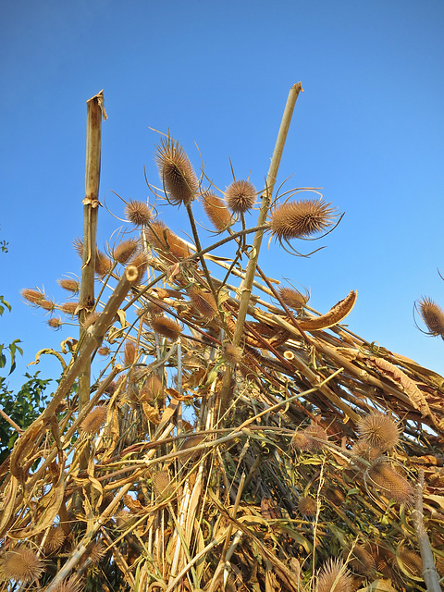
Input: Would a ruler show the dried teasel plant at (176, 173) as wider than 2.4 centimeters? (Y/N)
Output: Y.
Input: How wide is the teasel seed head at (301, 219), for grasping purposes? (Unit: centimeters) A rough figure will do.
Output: Roughly 4 centimeters.
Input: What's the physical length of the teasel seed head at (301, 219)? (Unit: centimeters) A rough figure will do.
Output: 7 centimeters end to end.
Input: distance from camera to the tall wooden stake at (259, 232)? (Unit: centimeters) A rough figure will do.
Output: The camera is 65 centimeters from the tall wooden stake at (259, 232).
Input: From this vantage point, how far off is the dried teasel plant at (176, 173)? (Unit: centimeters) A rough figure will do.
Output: Somewhere near 63 centimeters.
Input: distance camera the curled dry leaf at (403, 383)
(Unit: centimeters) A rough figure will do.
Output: 81 centimeters from the camera.
